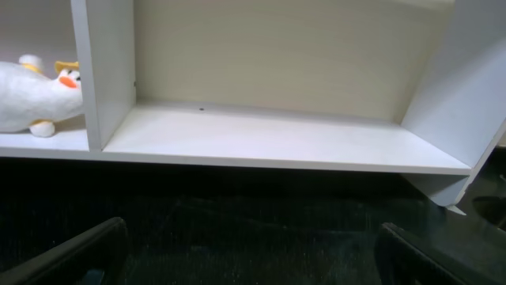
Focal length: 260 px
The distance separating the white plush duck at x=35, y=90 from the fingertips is 328mm.
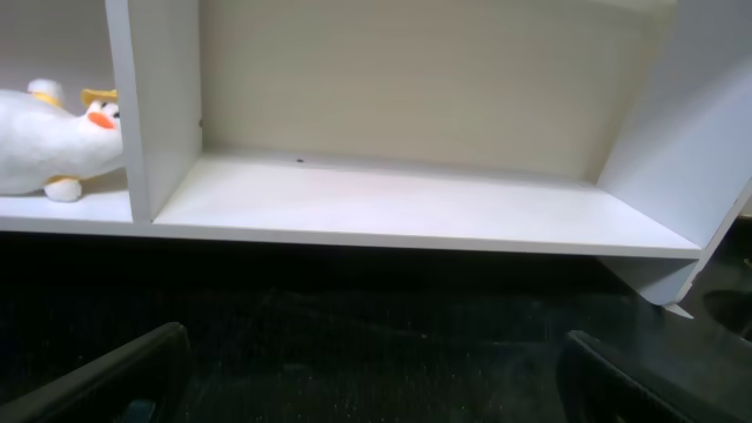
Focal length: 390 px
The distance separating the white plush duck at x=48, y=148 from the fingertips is 324mm.
